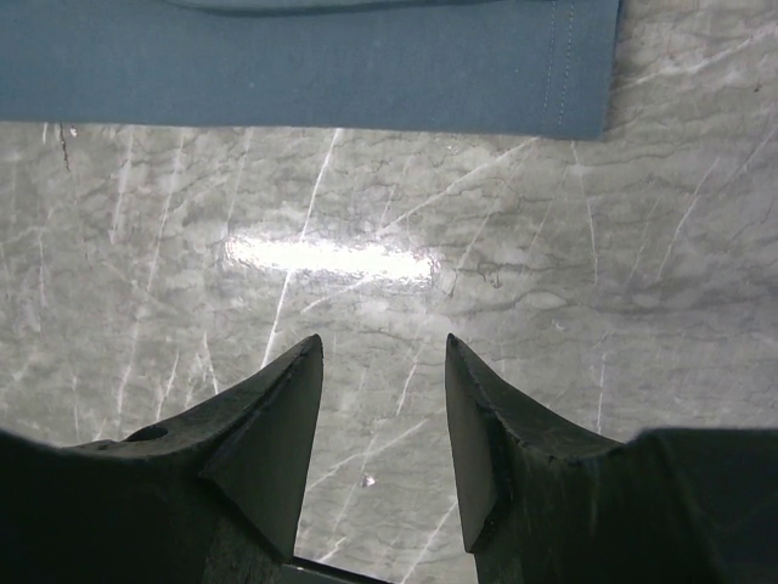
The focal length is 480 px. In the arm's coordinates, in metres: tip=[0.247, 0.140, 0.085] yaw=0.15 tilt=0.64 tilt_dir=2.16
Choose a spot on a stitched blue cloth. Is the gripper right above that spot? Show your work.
Stitched blue cloth: at (512, 66)
Where the gripper would land: (438, 282)
Offset right in the picture ~ 0.028 m
Offset up in the picture ~ 0.089 m
Picture right, in the arm's axes = (cos(yaw), sin(yaw)) = (cos(0.15), sin(0.15)) = (0.989, 0.149)
Picture up, in the arm's axes = (-sin(yaw), cos(yaw)) = (-0.149, 0.989)
Move = offset right * picture right + offset up * picture up = 0.028 * (0.989, 0.149) + 0.089 * (-0.149, 0.989) = (0.014, 0.092) m
Goal = tip + move = (0.247, 0.140) + (0.014, 0.092) = (0.261, 0.232) m
Length of the move = sqrt(0.014**2 + 0.092**2) = 0.093 m
Lined up (within 0.02 m)? 0.093 >= 0.02, so no
